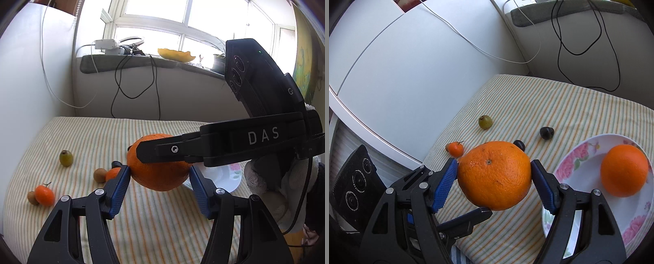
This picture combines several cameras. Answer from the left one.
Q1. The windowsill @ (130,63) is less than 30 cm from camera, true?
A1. Nope.

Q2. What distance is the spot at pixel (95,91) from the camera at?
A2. 47.1 cm.

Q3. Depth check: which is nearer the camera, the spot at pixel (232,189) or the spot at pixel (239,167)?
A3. The spot at pixel (232,189).

